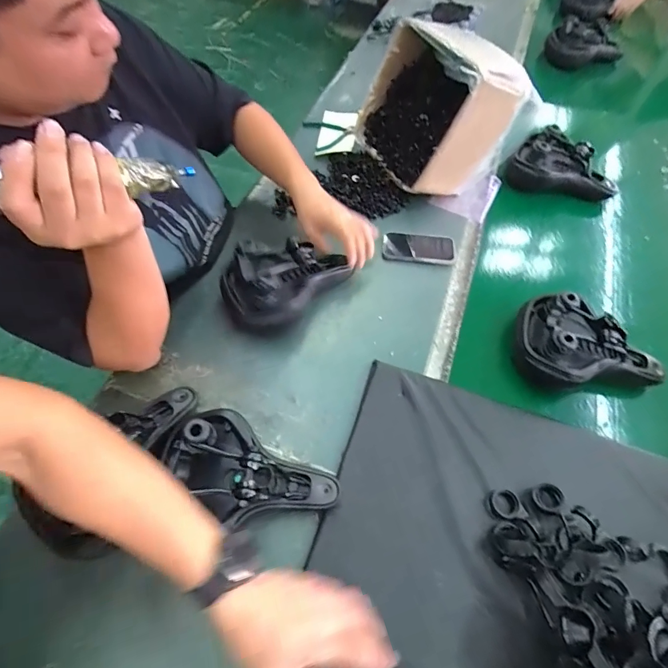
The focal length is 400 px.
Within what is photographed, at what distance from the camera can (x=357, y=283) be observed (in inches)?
32.99

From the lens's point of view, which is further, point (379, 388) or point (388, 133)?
point (388, 133)

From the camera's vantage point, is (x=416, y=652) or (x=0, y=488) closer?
(x=416, y=652)

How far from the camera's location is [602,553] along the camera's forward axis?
1.556ft

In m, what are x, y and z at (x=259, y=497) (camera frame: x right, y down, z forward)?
(-0.094, 0.206, 0.500)

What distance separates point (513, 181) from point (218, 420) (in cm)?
88.9

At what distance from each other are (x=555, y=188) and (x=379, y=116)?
456 mm

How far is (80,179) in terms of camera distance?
379 millimetres

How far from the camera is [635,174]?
1.083 metres

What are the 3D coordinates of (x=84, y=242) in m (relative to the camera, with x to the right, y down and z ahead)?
(-0.246, -0.090, 0.393)

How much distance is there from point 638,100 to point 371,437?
1.811m

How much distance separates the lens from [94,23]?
419mm

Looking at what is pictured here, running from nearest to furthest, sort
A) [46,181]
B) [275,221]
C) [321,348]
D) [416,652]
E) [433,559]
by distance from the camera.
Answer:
[46,181] → [416,652] → [433,559] → [321,348] → [275,221]

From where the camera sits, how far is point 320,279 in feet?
2.462

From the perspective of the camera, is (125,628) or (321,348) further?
(321,348)

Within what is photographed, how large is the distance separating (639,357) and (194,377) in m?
0.774

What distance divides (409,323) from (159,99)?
58.1 centimetres

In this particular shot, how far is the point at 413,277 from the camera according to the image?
83.1 centimetres

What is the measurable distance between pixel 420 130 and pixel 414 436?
0.631 meters

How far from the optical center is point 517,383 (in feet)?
2.579

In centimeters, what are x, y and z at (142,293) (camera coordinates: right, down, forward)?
(-25.2, -5.4, 52.3)

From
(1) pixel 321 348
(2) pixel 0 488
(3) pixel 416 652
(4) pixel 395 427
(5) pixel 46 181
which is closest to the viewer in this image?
(5) pixel 46 181

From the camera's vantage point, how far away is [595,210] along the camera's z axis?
0.983m
